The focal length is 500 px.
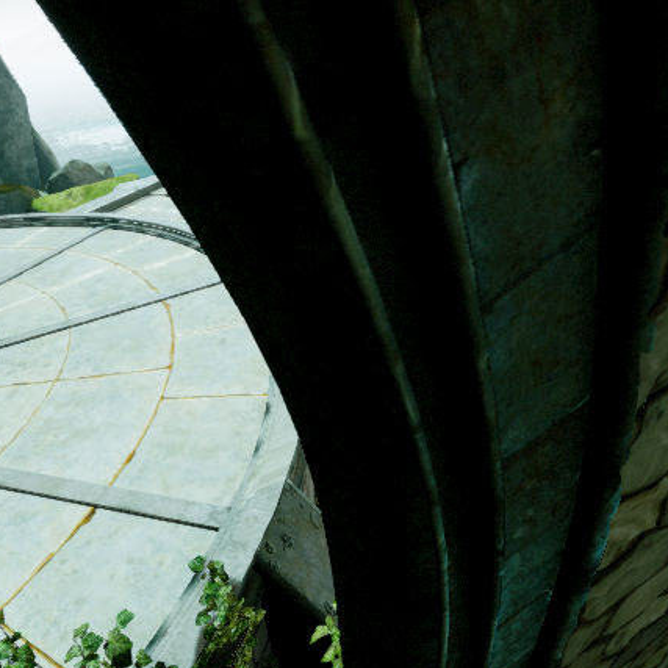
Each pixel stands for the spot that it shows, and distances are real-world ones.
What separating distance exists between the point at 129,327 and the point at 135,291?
1.23m

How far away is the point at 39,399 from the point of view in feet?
18.2

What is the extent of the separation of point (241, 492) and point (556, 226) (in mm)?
4019

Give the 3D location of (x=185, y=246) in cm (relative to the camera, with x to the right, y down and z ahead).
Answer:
(-294, -165, 969)

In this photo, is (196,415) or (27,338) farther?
(27,338)

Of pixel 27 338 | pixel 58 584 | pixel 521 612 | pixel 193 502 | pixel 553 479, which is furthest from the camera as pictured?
pixel 27 338

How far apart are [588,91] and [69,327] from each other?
7.66 m

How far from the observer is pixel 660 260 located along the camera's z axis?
74 cm

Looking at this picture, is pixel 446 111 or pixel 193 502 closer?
pixel 446 111

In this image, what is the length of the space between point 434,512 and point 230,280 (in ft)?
2.02

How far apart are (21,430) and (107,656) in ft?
10.6

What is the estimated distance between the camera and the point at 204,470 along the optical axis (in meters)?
4.52

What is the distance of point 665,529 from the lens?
1.44 metres

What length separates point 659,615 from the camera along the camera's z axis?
2.02 m

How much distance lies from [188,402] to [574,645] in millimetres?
4557

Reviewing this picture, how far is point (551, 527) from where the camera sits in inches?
45.8

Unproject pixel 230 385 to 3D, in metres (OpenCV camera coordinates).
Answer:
(-1.23, 0.62, 5.69)

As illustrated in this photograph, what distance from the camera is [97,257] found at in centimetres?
944

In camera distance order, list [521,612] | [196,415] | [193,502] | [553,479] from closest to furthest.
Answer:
1. [553,479]
2. [521,612]
3. [193,502]
4. [196,415]

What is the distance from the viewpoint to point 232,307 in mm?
7387

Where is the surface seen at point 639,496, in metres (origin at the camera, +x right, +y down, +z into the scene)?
(0.68, 0.37, 1.17)

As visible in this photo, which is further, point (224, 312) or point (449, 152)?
point (224, 312)

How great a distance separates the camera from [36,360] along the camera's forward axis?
20.7ft
